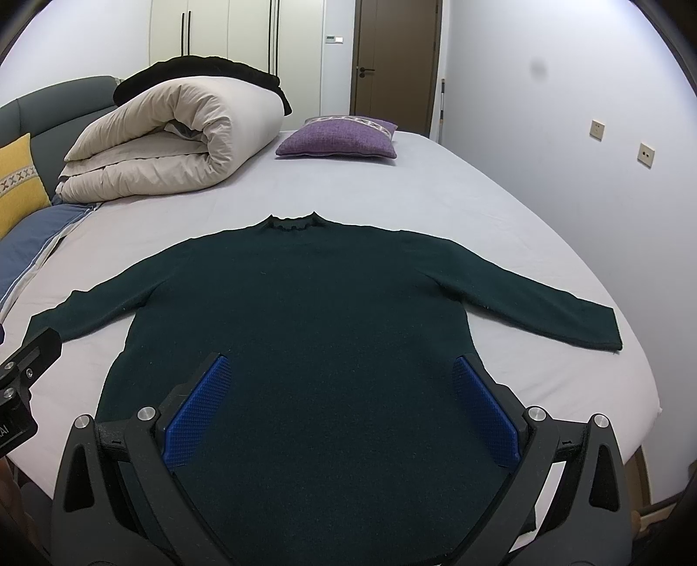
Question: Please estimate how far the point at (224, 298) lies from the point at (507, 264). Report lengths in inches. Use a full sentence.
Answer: The 3D distance between the point at (224, 298) and the point at (507, 264) comes to 21.9in.

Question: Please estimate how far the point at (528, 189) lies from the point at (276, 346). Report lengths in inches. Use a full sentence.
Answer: The 3D distance between the point at (528, 189) and the point at (276, 346) comes to 71.5in.

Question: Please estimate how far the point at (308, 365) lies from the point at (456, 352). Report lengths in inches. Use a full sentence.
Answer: The 3D distance between the point at (308, 365) and the point at (456, 352) comes to 7.9in.

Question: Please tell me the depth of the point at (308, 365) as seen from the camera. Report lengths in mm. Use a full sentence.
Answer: In camera coordinates, the point at (308, 365) has a depth of 325mm.

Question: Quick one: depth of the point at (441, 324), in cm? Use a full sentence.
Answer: In this image, the depth of the point at (441, 324) is roughly 38.1cm.

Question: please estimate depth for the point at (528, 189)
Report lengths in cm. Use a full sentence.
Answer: The distance between the lens and the point at (528, 189) is 136.9cm.

